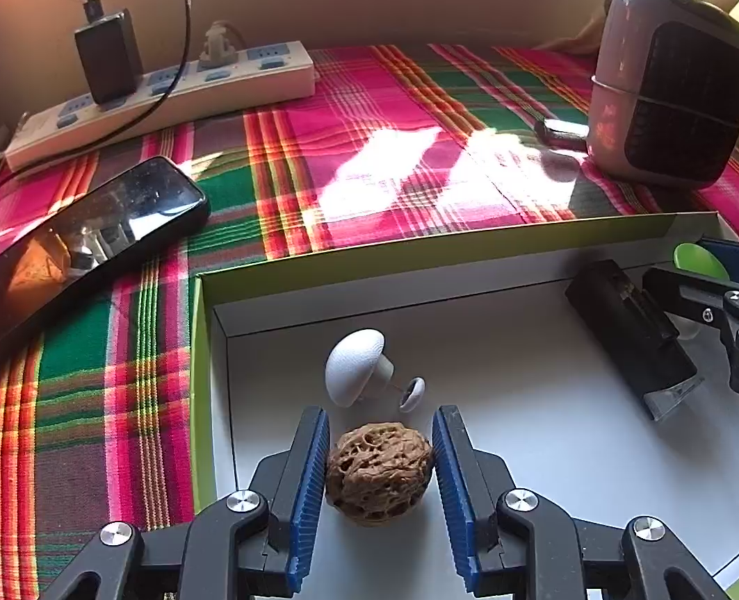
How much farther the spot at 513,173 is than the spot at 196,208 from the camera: 3.9 centimeters.
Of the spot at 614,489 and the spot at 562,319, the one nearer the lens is the spot at 614,489.
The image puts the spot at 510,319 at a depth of 16.2 centimeters.
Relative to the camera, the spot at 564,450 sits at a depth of 12.8 centimeters.
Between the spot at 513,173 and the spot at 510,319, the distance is 10.9 centimeters.
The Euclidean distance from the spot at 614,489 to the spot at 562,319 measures 7.1 centimeters.
